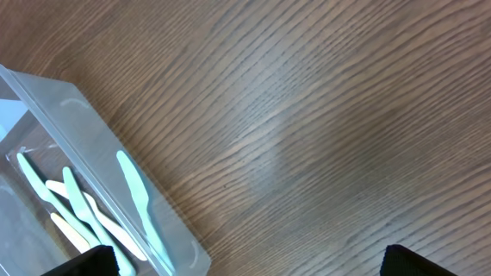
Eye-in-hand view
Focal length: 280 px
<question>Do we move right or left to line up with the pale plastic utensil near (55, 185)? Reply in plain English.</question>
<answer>The pale plastic utensil near (55, 185)? left.</answer>
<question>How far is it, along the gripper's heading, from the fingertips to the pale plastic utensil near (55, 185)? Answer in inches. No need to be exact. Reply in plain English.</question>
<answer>Still 10in.</answer>
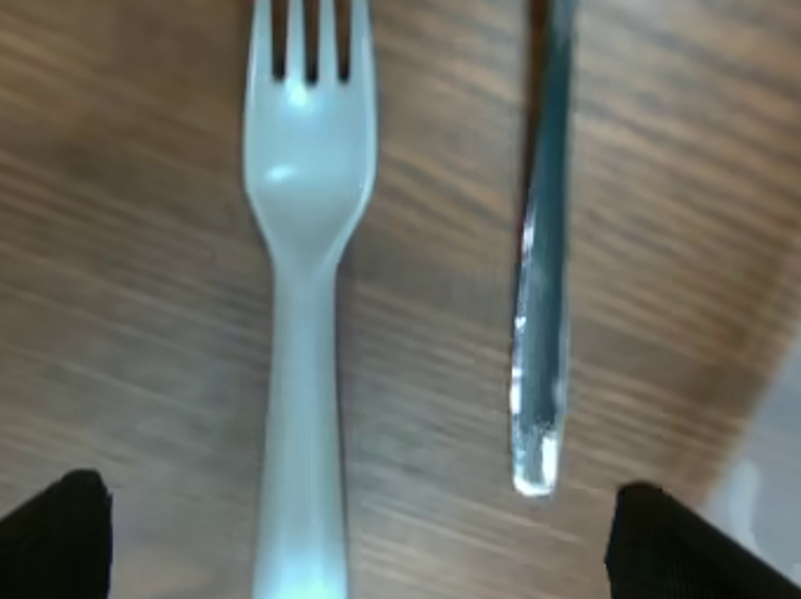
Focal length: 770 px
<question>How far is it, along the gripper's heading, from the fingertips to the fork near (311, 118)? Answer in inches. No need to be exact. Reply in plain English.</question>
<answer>Still 3in.</answer>
